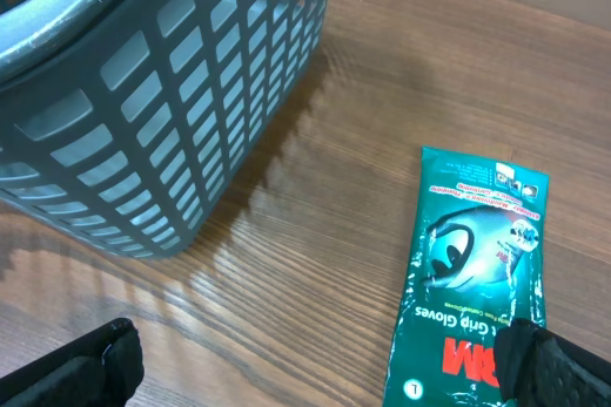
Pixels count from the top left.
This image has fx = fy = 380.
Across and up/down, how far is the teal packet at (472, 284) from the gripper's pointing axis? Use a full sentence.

The gripper should go 13.8 centimetres to the right and 15.1 centimetres down.

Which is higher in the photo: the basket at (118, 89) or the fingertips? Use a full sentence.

In the photo, the basket at (118, 89) appears higher than the fingertips.

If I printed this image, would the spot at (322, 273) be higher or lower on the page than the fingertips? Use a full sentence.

In the image, the spot at (322, 273) appears higher than the fingertips.

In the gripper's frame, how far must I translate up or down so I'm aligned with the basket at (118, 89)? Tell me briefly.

Shift 4.5 centimetres up.

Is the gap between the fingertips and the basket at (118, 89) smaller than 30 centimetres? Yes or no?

Yes.

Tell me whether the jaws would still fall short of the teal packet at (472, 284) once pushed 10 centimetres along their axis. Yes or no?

Yes.

